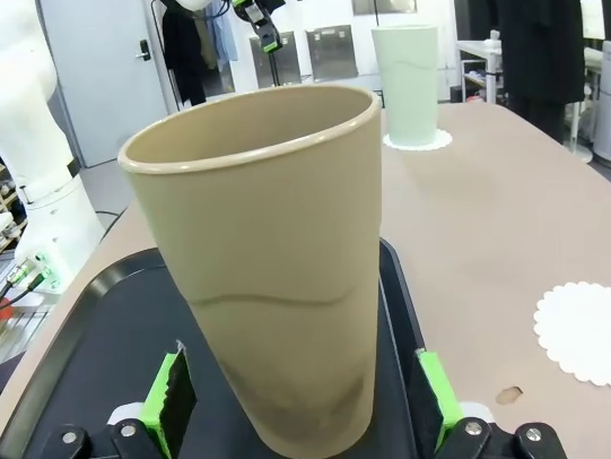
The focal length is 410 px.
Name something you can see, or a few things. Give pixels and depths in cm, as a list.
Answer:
- mint green cup [410,83]: 48.3 cm
- black tray [101,356]: 25.9 cm
- bare white coaster [596,330]: 21.5 cm
- beige table [495,216]: 35.2 cm
- tan-brown cup [270,273]: 11.3 cm

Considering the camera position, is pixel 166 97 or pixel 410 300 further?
pixel 166 97

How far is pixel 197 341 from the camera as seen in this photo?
0.263 meters

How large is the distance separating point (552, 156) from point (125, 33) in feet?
12.952

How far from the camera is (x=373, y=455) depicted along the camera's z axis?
17.5 cm

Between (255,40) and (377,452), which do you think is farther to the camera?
(255,40)

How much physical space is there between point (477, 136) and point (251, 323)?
1.699 ft

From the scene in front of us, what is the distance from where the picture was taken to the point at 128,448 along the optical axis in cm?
8.0

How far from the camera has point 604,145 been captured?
225.8 cm

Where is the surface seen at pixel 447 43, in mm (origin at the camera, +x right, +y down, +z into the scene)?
(1391, -1826, 3571)

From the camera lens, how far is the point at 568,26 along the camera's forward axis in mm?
1407

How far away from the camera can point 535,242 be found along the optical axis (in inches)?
12.12

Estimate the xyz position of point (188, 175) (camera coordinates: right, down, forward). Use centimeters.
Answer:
(-2.9, -1.3, 9.6)

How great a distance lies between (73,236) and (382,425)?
0.571 meters

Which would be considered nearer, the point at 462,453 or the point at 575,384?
the point at 462,453

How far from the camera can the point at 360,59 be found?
3.626 meters

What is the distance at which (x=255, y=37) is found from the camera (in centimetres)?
344.3

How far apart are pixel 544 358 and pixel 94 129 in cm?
439.3
